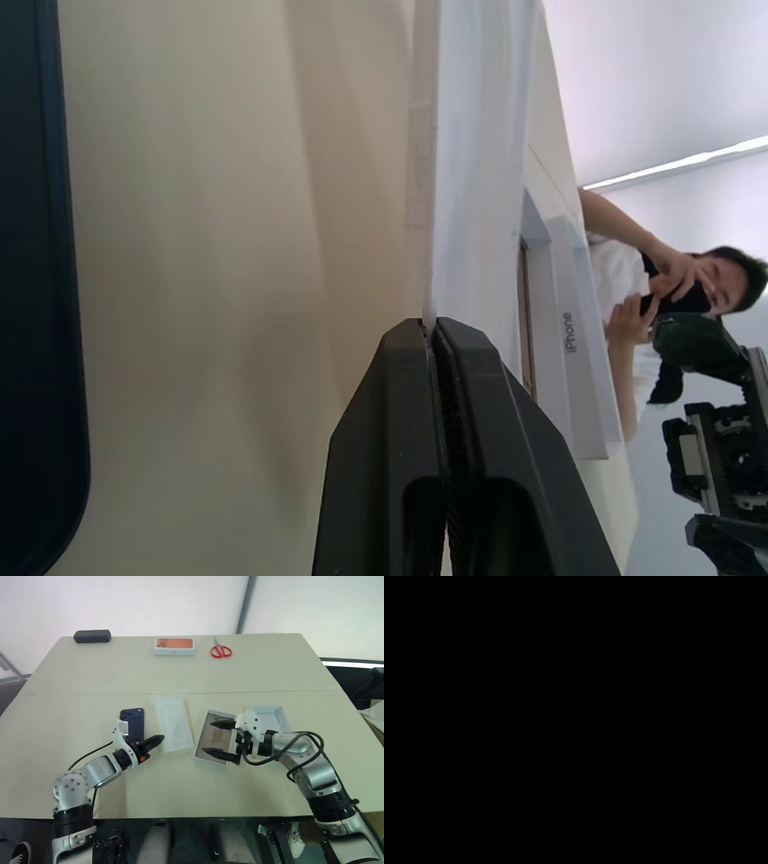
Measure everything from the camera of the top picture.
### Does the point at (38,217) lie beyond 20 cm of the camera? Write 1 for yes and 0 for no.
0

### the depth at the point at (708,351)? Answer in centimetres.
23.1 cm.

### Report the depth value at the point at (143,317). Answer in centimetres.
8.9 cm.

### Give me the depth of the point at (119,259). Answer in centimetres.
8.7 cm.

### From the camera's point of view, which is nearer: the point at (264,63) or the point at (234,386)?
The point at (234,386).

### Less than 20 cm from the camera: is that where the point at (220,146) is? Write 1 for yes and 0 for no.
1

